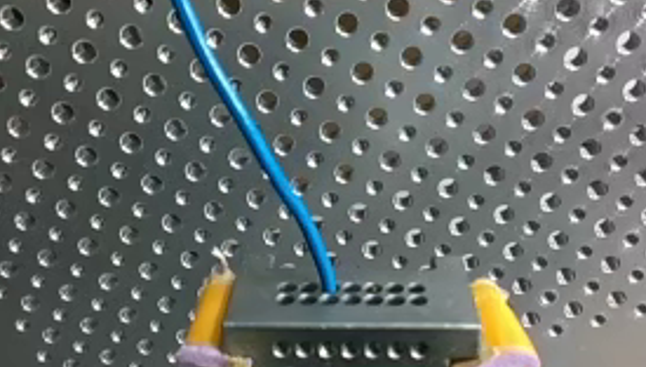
Query: Estimate the camera's range to the point at <55, 245>.
A. 0.321 m
B. 0.093 m
C. 0.050 m
D. 0.173 m
Result: A.
Query: camera to the point at <550, 135> distance pls
A. 0.445 m
B. 0.289 m
Result: B.
Query: Give me the depth of the point at <334, 81>.
A. 0.398 m
B. 0.281 m
C. 0.199 m
Result: B.
Query: Depth to the point at <297, 236>, please.
A. 0.510 m
B. 0.120 m
C. 0.315 m
D. 0.195 m
Result: C.
Query: Find the distance between the point at <10, 210> and the camera.
A. 0.145 m
B. 0.067 m
C. 0.676 m
D. 0.313 m
Result: D.
